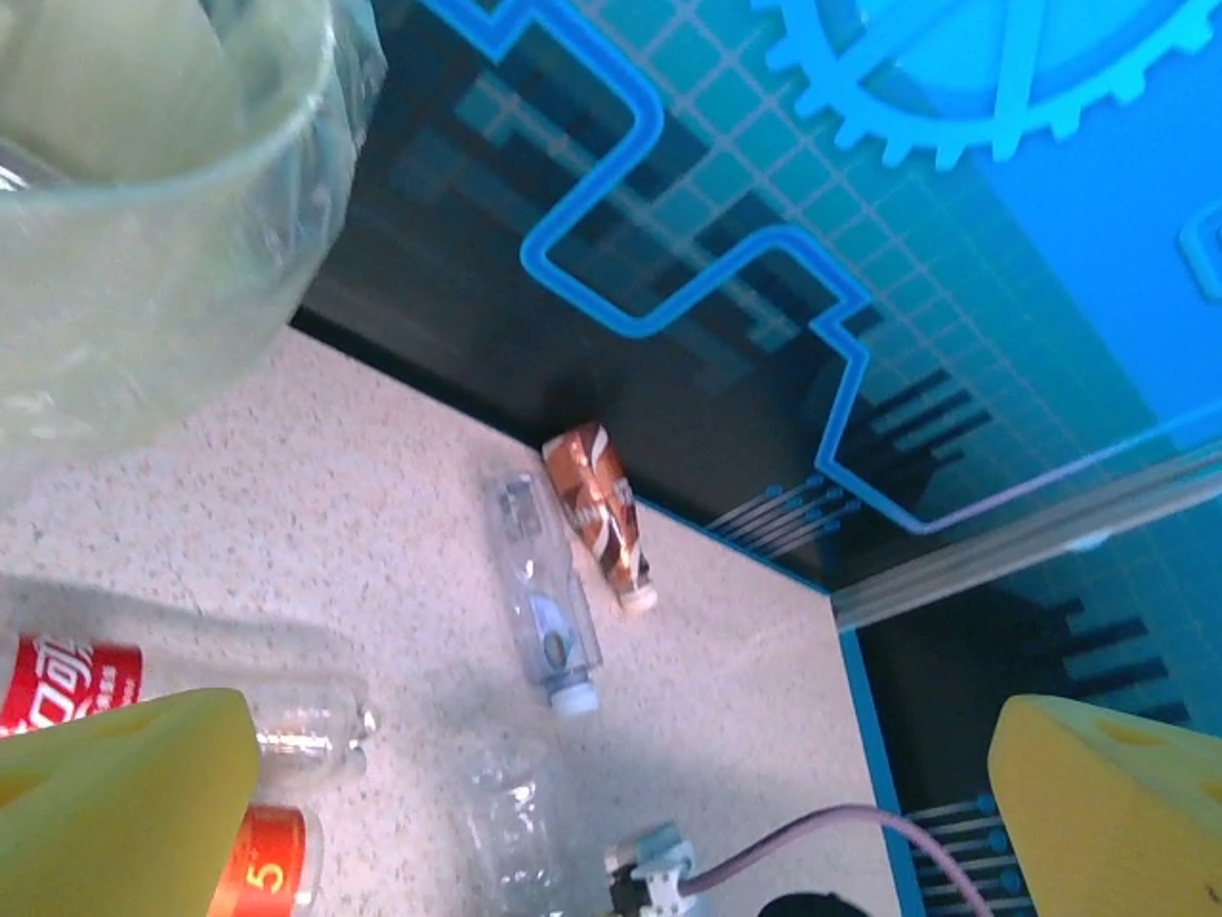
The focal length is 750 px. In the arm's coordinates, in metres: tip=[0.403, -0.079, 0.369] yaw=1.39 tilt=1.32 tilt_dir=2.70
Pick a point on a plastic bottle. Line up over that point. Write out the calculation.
Plastic bottle: at (554, 629)
Spot straight below the gripper: below the picture
Gap right in the picture ~ 0.232 m
Gap up in the picture ~ 0.224 m
Picture right, in the arm's axes = (cos(yaw), sin(yaw)) = (cos(1.39), sin(1.39)) = (0.180, 0.984)
Picture up, in the arm's axes = (-sin(yaw), cos(yaw)) = (-0.984, 0.180)
Move = gap right * picture right + gap up * picture up = 0.232 * (0.180, 0.984) + 0.224 * (-0.984, 0.180) = (-0.179, 0.269) m
New position = tip + move = (0.403, -0.079) + (-0.179, 0.269) = (0.224, 0.190) m
Length of the move = sqrt((-0.179)**2 + 0.269**2) = 0.323 m
Already lined up (within 0.02 m)? 0.323 >= 0.02, so no
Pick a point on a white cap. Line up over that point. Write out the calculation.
White cap: at (579, 698)
Spot straight below the gripper: below the picture
Gap right in the picture ~ 0.265 m
Gap up in the picture ~ 0.187 m
Picture right, in the arm's axes = (cos(yaw), sin(yaw)) = (cos(1.39), sin(1.39)) = (0.180, 0.984)
Picture up, in the arm's axes = (-sin(yaw), cos(yaw)) = (-0.984, 0.180)
Move = gap right * picture right + gap up * picture up = 0.265 * (0.180, 0.984) + 0.187 * (-0.984, 0.180) = (-0.136, 0.294) m
New position = tip + move = (0.403, -0.079) + (-0.136, 0.294) = (0.267, 0.215) m
Length of the move = sqrt((-0.136)**2 + 0.294**2) = 0.324 m
Already lined up (within 0.02 m)? 0.324 >= 0.02, so no
